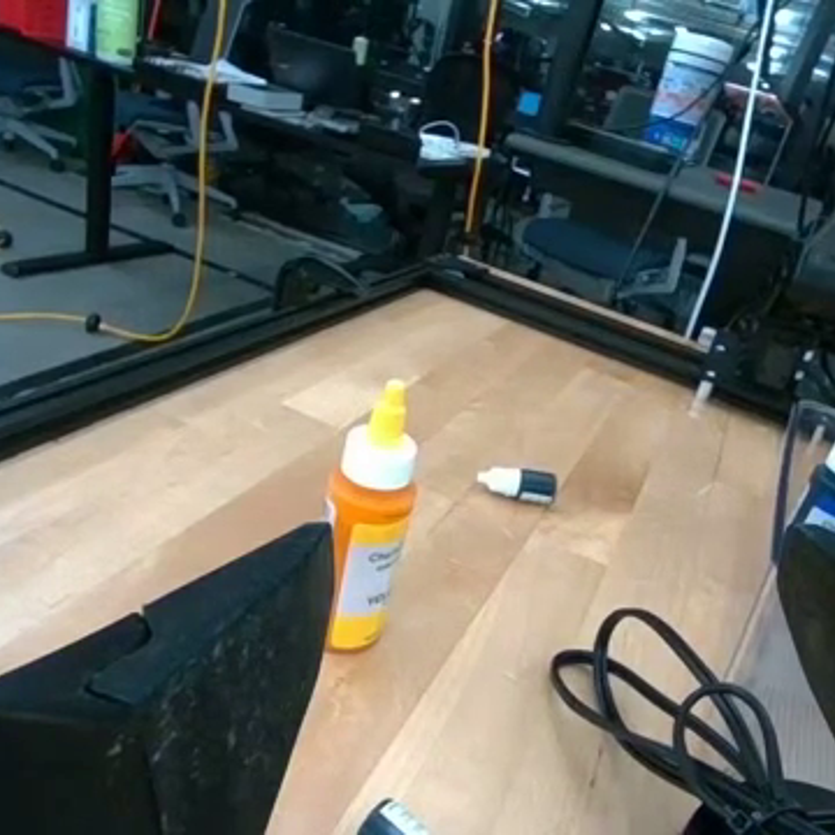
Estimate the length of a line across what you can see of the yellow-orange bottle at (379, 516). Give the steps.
True size ~ 3.1 cm
Endpoints: (331, 514), (410, 518)
Size in pixels = sqrt((410 - 331)**2 + (518 - 514)**2) = 79 px
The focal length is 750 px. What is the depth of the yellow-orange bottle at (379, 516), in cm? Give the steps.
Distance from the camera = focal length * true size / size in pixels = 750 * 3.1 / 79 = 29.4 cm
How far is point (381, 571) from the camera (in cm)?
30.9
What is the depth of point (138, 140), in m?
3.53
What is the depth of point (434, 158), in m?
1.98
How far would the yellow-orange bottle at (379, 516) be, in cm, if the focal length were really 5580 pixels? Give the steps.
Distance from the camera = focal length * true size / size in pixels = 5580 * 3.1 / 79 = 219.0 cm
